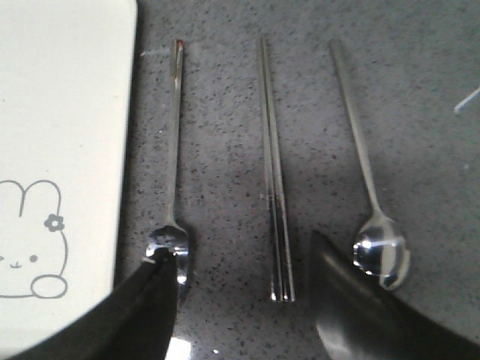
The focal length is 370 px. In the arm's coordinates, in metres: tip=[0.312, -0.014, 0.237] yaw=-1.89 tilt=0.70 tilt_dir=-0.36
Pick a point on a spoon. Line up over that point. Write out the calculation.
Spoon: pixel (380, 253)
Going straight down, the gripper lands at: (240, 288)
Offset right in the image: about 0.090 m
Offset up in the image: about 0.020 m
Image right, in the arm's axes = (cos(yaw), sin(yaw)) = (cos(-1.89), sin(-1.89)) = (-0.314, -0.949)
Image up, in the arm's axes = (-sin(yaw), cos(yaw)) = (0.949, -0.314)
Move = offset right * image right + offset up * image up = 0.090 * (-0.314, -0.949) + 0.020 * (0.949, -0.314) = (-0.009, -0.092) m
Target = tip + move = (0.312, -0.014) + (-0.009, -0.092) = (0.303, -0.106) m
Length of the move = sqrt((-0.009)^2 + (-0.092)^2) = 0.092 m
Lined up to begin with (within 0.02 m)? 0.092 >= 0.02, so no
